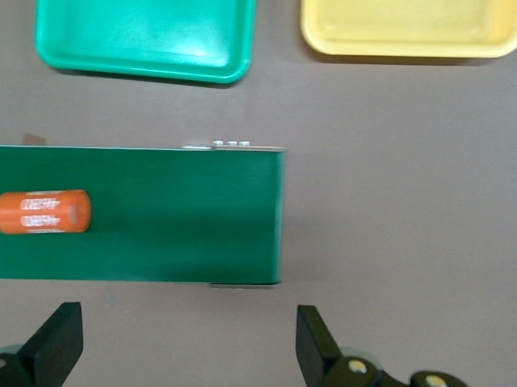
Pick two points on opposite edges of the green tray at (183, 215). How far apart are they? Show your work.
Actual size ≈ 14.4 cm
Edges: (95, 278), (97, 148)
Size in pixels = √((97 - 95)² + (278 - 148)²) = 130 px
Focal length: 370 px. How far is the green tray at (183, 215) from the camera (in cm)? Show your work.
Distance from the camera = focal length · actual size / size in pixels = 370 · 14.4 / 130 = 41.0 cm
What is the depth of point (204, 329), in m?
0.49
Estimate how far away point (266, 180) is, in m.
0.40
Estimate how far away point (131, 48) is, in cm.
44.9
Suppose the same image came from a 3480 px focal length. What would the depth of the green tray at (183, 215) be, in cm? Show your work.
Distance from the camera = focal length · actual size / size in pixels = 3480 · 14.4 / 130 = 385.5 cm
